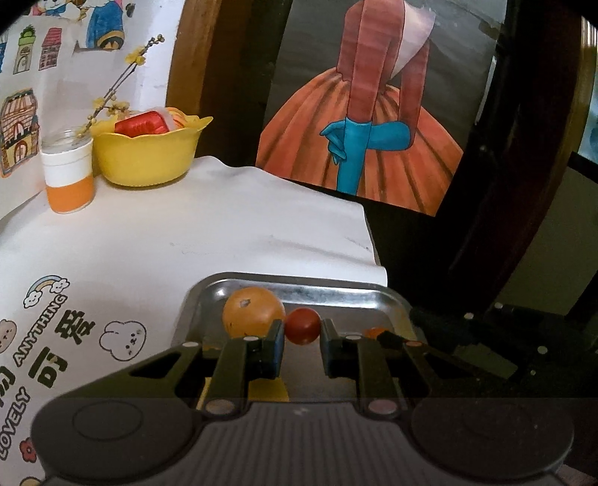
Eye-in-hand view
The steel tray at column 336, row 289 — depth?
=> 25.9 cm.
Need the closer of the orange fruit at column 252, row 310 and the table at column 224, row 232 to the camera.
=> The orange fruit.
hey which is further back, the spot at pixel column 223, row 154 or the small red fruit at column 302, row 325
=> The spot at pixel column 223, row 154.
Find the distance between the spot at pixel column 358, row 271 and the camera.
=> 31.2 cm.
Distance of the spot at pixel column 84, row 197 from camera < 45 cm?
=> Yes.
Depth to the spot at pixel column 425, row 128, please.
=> 67.0 cm.
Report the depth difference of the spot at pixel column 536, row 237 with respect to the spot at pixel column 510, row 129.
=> -11.2 cm.
